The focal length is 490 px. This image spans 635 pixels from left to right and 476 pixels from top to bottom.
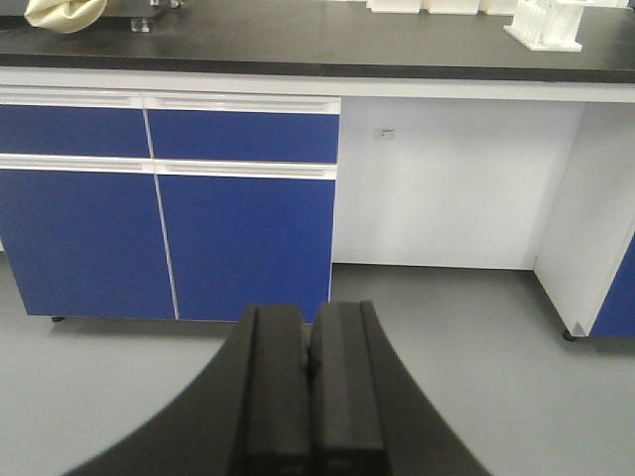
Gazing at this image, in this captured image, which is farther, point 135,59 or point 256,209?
point 256,209

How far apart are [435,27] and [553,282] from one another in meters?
0.750

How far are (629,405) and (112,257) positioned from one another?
1.258 meters

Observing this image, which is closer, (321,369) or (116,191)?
(321,369)

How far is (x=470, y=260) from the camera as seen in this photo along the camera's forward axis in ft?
5.041

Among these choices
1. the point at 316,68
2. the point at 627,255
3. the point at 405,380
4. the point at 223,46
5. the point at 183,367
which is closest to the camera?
the point at 405,380

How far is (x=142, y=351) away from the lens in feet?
4.173

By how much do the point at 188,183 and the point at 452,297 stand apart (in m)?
0.841

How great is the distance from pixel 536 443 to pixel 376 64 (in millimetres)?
854

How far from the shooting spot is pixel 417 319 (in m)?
1.361

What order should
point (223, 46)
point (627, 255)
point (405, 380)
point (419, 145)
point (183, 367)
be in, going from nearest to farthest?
point (405, 380), point (223, 46), point (627, 255), point (183, 367), point (419, 145)

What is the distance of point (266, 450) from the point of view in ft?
0.242

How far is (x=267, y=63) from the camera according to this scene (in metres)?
0.912

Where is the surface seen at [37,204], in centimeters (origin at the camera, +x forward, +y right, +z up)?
(111.0, -60.4, 2.6)

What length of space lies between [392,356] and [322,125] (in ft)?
3.006

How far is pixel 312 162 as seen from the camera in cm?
102.7

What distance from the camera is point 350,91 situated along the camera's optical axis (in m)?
0.934

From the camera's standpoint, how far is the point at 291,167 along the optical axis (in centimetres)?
103.4

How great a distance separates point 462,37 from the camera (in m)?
1.109

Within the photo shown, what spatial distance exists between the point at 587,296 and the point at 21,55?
1.331m

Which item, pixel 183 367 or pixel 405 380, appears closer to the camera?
pixel 405 380

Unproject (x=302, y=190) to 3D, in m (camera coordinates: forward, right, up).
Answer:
(1.061, -0.007, 0.056)

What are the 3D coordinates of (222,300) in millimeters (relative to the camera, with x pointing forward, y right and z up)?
(1238, -209, -214)
